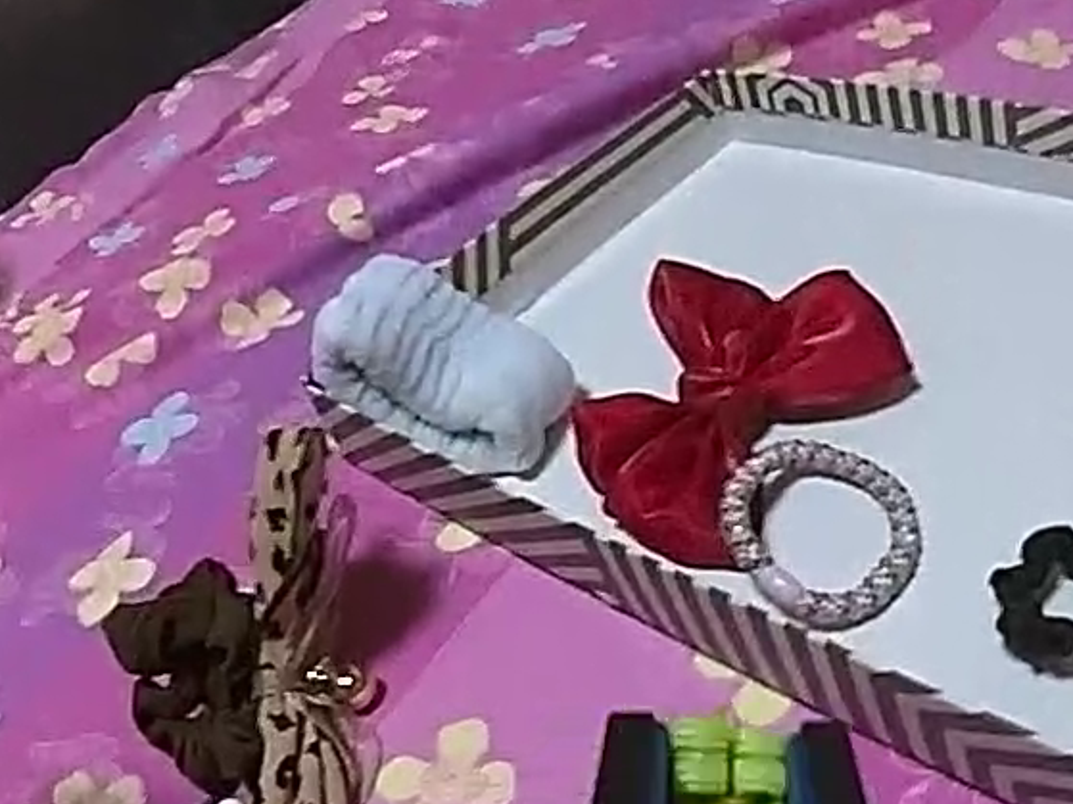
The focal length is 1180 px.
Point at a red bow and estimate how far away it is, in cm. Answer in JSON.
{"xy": [818, 354], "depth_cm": 35.3}
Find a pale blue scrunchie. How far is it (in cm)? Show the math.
Position in the image: (476, 388)
Opposite edges: (404, 436), (479, 302)
Apparent span = sqrt((479 - 404)**2 + (436 - 302)**2) = 154 px
Real span ~ 5.0 cm
Distance from the camera = focal length * real span / apparent span = 1180 * 5.0 / 154 = 38.3 cm
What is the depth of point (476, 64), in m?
0.678
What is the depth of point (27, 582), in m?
0.402
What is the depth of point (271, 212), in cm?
59.4
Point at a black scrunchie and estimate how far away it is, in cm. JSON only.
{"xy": [189, 647], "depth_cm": 29.7}
